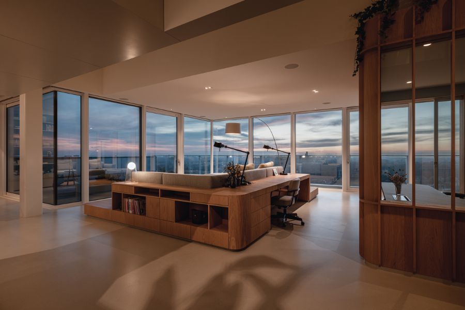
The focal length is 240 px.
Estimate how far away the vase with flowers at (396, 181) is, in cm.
267.8
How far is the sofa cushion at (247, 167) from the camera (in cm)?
561.3
